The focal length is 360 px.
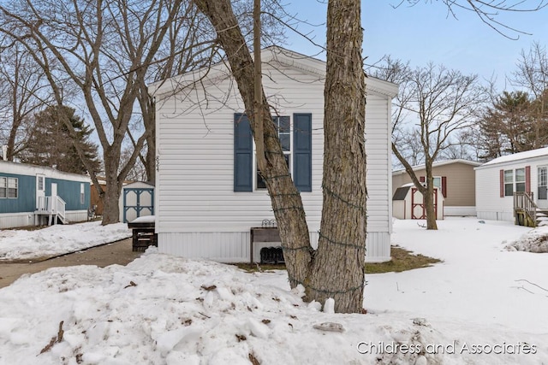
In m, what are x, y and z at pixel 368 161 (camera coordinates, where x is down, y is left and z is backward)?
(-0.43, -1.88, -7.12)

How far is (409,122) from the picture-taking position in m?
15.4

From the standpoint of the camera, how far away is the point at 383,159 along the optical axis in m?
7.14

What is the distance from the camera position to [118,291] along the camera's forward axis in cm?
328

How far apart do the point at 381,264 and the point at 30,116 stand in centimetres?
2536

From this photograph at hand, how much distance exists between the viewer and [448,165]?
21016 millimetres

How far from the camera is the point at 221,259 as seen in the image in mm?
7109

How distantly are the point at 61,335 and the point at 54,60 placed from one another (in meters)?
15.0

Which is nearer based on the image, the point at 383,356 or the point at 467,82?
the point at 383,356

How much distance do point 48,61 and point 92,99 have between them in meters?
2.31

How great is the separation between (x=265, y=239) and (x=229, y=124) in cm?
238

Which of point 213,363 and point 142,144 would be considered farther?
point 142,144

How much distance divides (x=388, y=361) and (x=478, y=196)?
18.7 metres

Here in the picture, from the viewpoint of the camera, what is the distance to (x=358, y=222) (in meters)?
3.26

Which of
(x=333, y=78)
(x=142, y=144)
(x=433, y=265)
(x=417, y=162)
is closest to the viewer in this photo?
(x=333, y=78)

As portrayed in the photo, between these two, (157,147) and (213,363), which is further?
(157,147)

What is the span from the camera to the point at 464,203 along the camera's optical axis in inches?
829

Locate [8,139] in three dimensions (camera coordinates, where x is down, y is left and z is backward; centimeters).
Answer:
(-259, 1605, -2172)

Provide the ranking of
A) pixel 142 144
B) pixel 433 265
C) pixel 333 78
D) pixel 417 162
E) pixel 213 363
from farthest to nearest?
1. pixel 417 162
2. pixel 142 144
3. pixel 433 265
4. pixel 333 78
5. pixel 213 363

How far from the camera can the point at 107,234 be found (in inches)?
475

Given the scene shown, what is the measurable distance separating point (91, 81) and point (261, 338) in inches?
574

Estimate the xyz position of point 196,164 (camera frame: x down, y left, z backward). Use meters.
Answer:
(-0.35, 1.53, -7.08)

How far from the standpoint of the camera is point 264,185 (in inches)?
281
